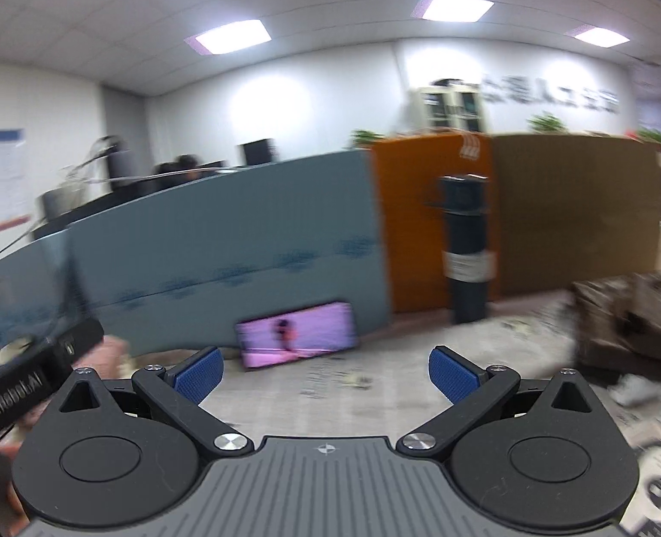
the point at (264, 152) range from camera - 3324 millimetres
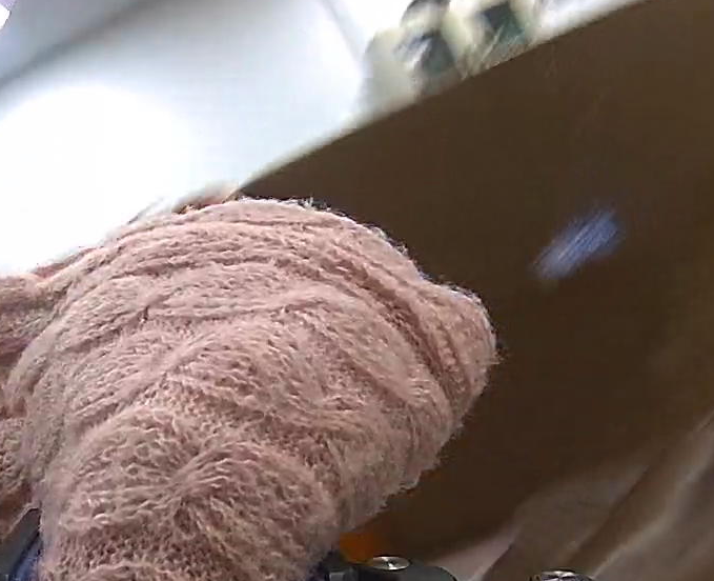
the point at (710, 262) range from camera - 458 millimetres
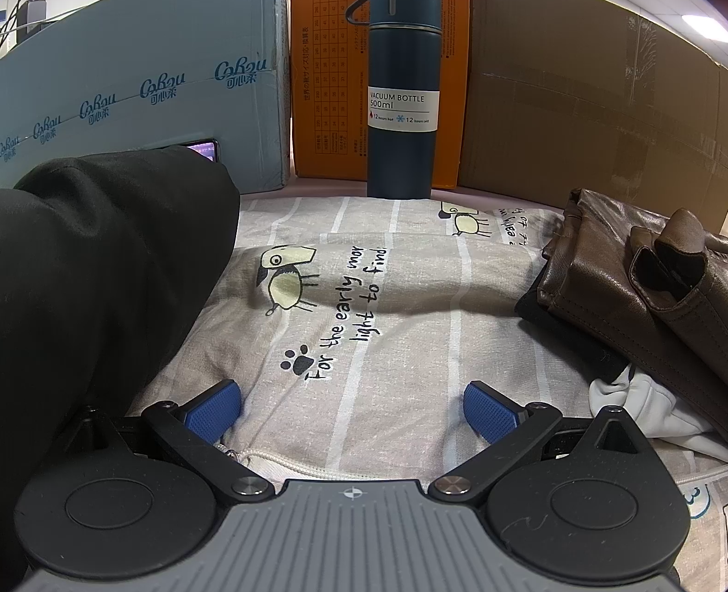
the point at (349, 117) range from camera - 348 millimetres
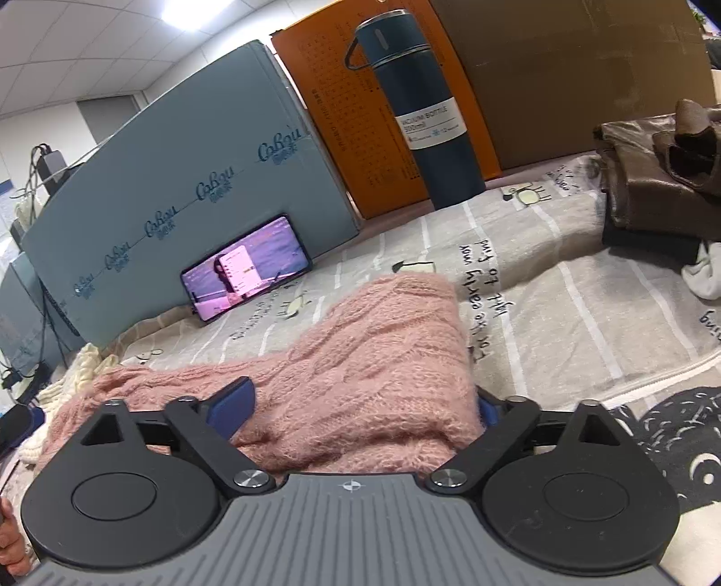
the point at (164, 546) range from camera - 35 millimetres
